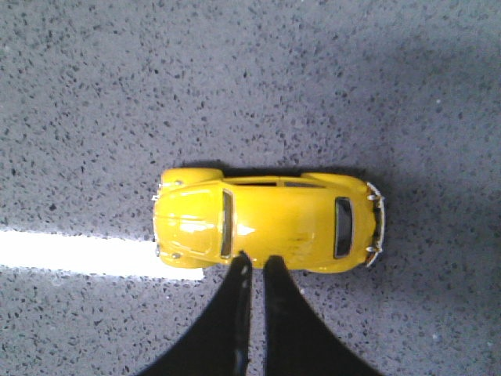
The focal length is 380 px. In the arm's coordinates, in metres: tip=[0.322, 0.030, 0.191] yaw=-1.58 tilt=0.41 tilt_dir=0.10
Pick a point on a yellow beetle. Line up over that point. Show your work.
Yellow beetle: at (266, 226)
Spot straight below the gripper: (261, 248)
Gap right in the picture ~ 0.003 m
Gap up in the picture ~ 0.014 m
Picture right, in the arm's axes = (cos(yaw), sin(yaw)) = (cos(-1.58), sin(-1.58)) = (-0.009, -1.000)
Picture up, in the arm's axes = (-sin(yaw), cos(yaw)) = (1.000, -0.009)
Move = gap right * picture right + gap up * picture up = 0.003 * (-0.009, -1.000) + 0.014 * (1.000, -0.009) = (0.014, -0.003) m
Target = tip + move = (0.322, 0.030) + (0.014, -0.003) = (0.336, 0.027) m
Length of the move = sqrt(0.014**2 + (-0.003)**2) = 0.014 m
Already lined up (within 0.02 m)? 0.014 < 0.02, so yes
